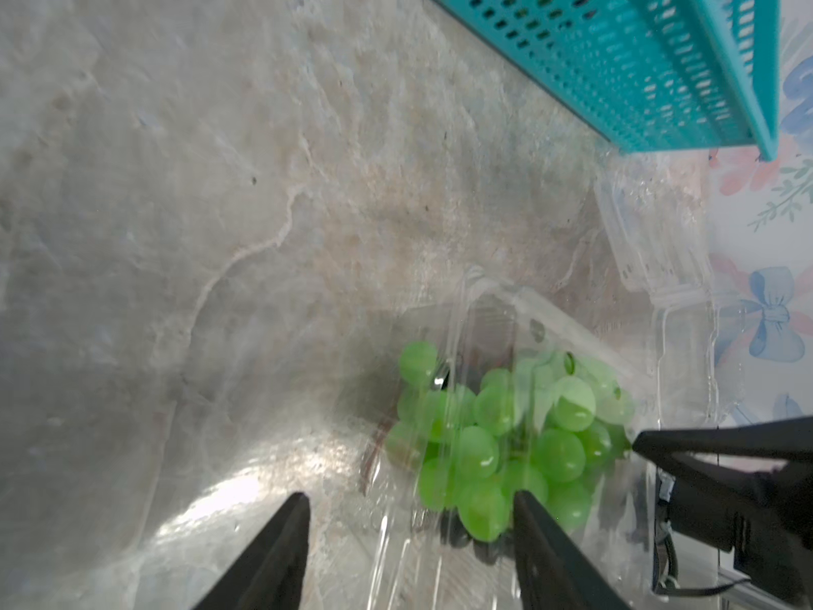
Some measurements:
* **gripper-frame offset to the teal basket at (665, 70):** 15 cm to the right; 12 cm up; 18 cm forward
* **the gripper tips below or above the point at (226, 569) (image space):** above
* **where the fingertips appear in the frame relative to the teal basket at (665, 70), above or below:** below
